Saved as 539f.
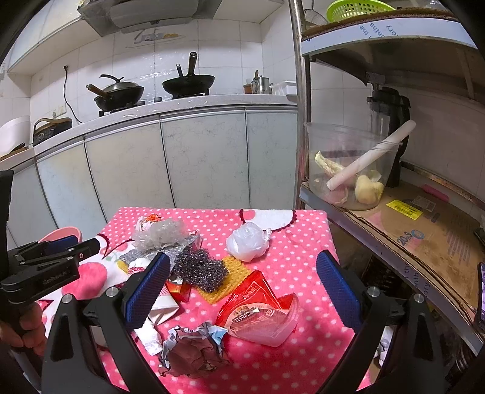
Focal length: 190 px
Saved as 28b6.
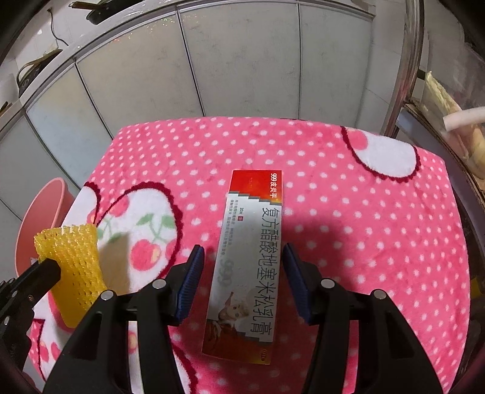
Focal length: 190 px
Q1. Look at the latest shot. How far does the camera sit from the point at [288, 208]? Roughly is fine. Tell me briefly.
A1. Somewhere near 15 centimetres.

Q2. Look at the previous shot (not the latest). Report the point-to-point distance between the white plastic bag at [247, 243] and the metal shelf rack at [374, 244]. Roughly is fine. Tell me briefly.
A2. Straight line: 24 centimetres.

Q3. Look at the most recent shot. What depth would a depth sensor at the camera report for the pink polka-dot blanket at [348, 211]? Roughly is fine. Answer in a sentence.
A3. It's 14 centimetres away.

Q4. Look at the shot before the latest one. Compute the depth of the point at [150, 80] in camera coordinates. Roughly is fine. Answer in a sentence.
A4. I'd estimate 101 centimetres.

